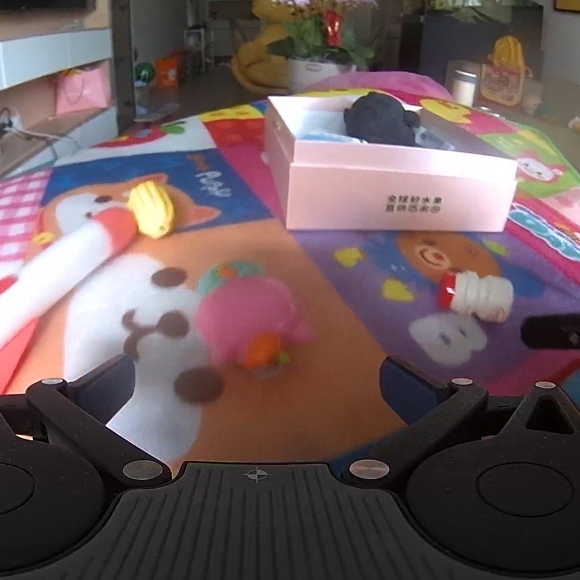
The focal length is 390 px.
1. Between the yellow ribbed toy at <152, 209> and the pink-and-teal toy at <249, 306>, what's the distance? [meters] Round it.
Approximately 0.13 m.
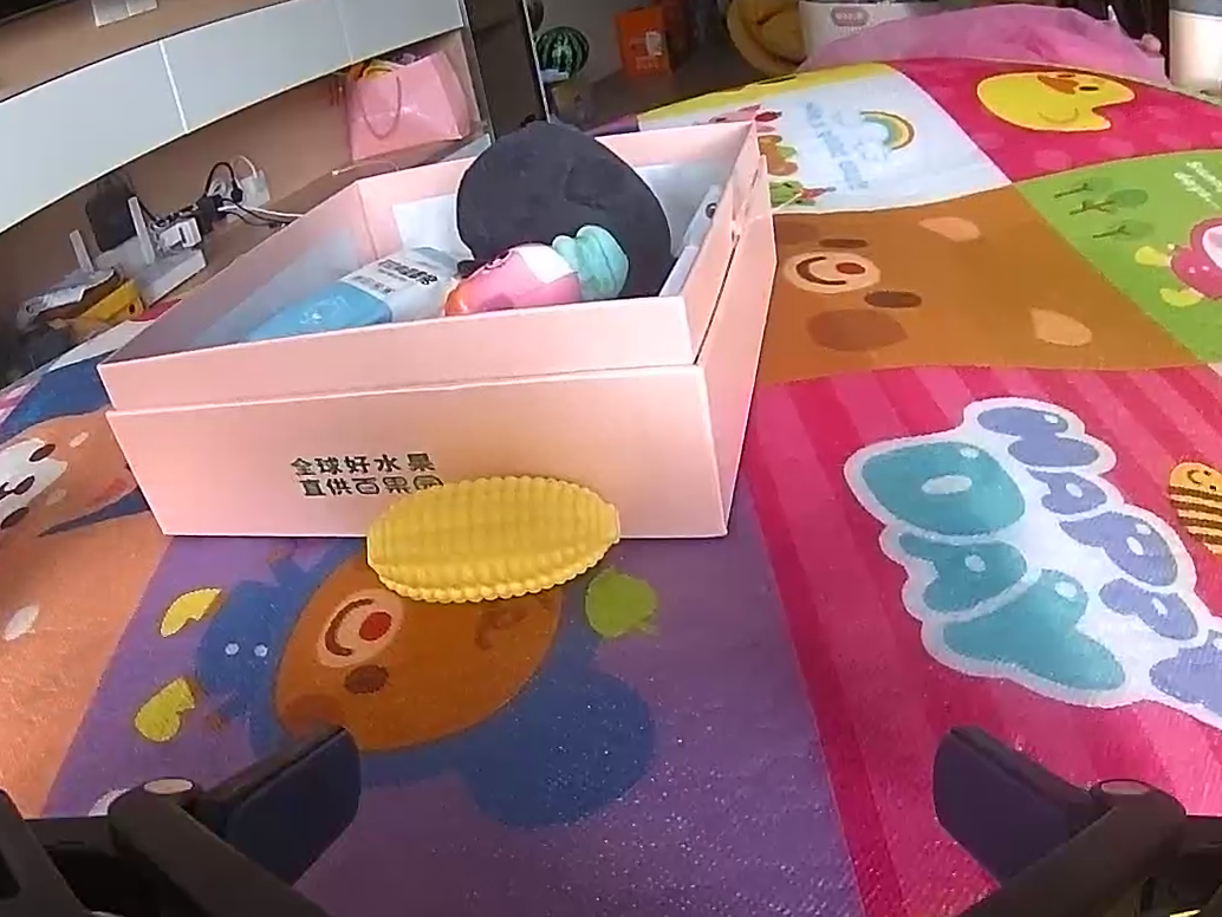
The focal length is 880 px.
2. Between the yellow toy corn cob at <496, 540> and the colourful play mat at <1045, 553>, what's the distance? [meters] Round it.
Approximately 0.14 m.
